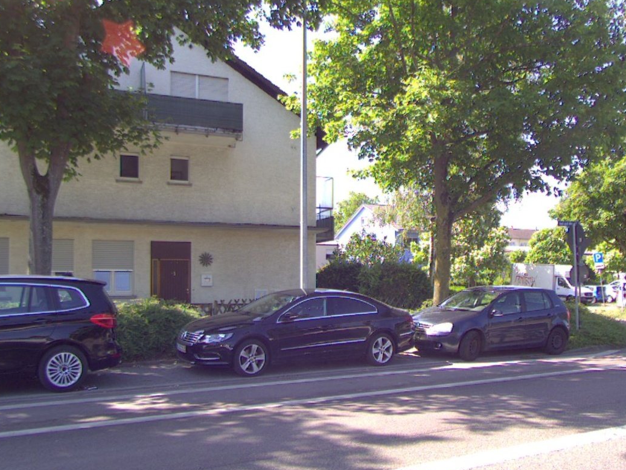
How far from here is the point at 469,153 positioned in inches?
738

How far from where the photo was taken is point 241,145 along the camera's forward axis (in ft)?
67.9

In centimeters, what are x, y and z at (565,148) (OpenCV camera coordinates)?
(605, -198, 1440)

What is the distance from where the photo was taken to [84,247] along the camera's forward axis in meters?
18.6

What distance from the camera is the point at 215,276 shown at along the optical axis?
790 inches

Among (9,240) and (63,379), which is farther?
(9,240)

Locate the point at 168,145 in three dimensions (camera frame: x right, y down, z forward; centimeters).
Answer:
(-475, -280, 1978)

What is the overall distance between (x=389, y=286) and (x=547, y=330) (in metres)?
6.79

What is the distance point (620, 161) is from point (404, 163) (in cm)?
1709

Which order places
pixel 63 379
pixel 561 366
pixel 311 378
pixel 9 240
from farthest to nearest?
pixel 9 240, pixel 561 366, pixel 311 378, pixel 63 379

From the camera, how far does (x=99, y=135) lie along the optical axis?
11134mm

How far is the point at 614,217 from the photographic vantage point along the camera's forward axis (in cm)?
3298

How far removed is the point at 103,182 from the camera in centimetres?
1892

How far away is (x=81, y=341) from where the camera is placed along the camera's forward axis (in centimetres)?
878

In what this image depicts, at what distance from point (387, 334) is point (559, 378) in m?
3.45

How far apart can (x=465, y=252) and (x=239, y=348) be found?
39.4 m

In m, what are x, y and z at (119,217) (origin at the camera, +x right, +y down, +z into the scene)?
(-5.80, -0.50, 17.89)

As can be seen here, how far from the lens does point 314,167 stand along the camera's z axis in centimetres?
2167

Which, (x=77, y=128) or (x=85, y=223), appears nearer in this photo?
(x=77, y=128)

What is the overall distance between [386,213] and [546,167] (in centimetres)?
1182

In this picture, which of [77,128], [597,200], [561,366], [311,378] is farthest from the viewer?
[597,200]

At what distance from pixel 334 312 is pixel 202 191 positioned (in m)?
10.5

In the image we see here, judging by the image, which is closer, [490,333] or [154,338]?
[154,338]
